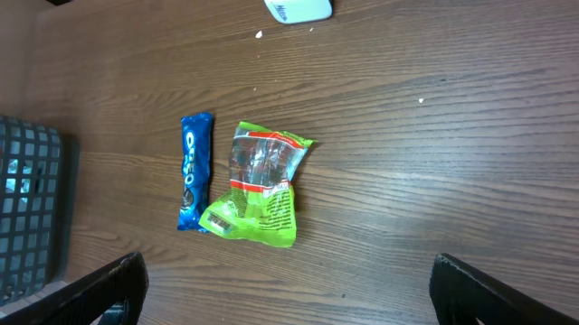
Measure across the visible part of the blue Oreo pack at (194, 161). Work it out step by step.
True span ≈ 18.3 cm
Edges: (193, 228), (196, 114)
Apparent span = √((196 − 193)² + (228 − 114)²) = 114 px
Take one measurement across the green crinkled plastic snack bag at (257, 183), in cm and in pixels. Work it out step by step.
True span ≈ 15.1 cm
Edges: (245, 239), (270, 130)
Apparent span = √((270 − 245)² + (239 − 130)²) = 112 px
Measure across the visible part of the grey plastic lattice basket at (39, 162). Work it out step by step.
True span ≈ 34.0 cm
Edges: (38, 125), (38, 291)
Apparent span = 291 − 125 = 166 px
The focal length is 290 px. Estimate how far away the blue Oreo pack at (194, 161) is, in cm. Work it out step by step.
Distance = focal length × true span ÷ apparent span = 290 × 18.3 ÷ 114 = 46.6 cm
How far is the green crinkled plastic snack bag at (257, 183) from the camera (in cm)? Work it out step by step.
Distance = focal length × true span ÷ apparent span = 290 × 15.1 ÷ 112 = 39.1 cm
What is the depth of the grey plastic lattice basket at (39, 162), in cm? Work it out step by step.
Distance = focal length × true span ÷ apparent span = 290 × 34.0 ÷ 166 = 59.4 cm
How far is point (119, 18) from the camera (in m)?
0.64
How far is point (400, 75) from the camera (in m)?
0.37
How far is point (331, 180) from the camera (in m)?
0.39
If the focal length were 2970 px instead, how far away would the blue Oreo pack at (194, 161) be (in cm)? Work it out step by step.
Distance = focal length × true span ÷ apparent span = 2970 × 18.3 ÷ 114 = 476.8 cm
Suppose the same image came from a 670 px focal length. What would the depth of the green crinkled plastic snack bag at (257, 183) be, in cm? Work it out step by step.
Distance = focal length × true span ÷ apparent span = 670 × 15.1 ÷ 112 = 90.3 cm
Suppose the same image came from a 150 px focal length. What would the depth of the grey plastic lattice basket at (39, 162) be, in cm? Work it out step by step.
Distance = focal length × true span ÷ apparent span = 150 × 34.0 ÷ 166 = 30.7 cm
